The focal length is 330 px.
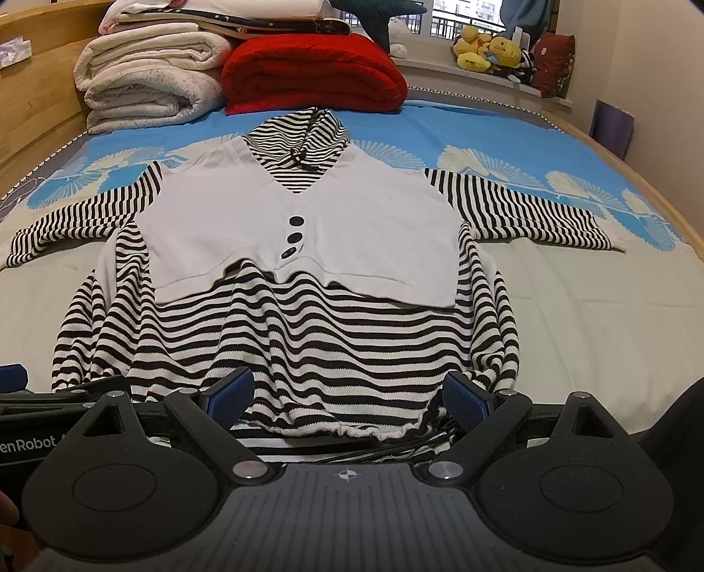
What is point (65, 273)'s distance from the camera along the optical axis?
0.37m

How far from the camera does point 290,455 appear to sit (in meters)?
0.23

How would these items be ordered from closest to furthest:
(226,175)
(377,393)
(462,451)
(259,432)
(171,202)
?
1. (462,451)
2. (259,432)
3. (377,393)
4. (171,202)
5. (226,175)

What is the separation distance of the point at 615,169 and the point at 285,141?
1.12 meters

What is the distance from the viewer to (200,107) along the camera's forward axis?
2.788ft

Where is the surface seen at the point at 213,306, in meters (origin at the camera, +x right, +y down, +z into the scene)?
(-0.146, 0.021, 0.330)

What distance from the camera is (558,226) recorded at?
49.3 centimetres

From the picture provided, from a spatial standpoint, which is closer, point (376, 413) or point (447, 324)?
point (376, 413)

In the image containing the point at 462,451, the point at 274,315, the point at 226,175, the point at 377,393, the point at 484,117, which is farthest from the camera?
the point at 484,117

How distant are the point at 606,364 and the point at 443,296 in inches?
9.01

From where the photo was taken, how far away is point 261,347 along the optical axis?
28.3 centimetres

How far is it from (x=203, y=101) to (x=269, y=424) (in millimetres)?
998

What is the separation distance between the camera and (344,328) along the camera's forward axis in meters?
0.33

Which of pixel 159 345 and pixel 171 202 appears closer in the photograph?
pixel 159 345

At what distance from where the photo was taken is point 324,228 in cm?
44.7

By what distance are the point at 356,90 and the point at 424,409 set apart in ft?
3.13

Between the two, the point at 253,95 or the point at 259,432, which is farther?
the point at 253,95

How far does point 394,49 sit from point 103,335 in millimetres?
1560

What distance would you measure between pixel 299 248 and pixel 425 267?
157 mm

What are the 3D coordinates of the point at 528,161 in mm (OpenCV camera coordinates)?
(481, -344, 774)

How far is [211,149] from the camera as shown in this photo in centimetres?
67.3

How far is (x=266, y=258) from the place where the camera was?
0.39 meters

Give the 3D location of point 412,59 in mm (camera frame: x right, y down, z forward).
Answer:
(288, -1073, 1289)
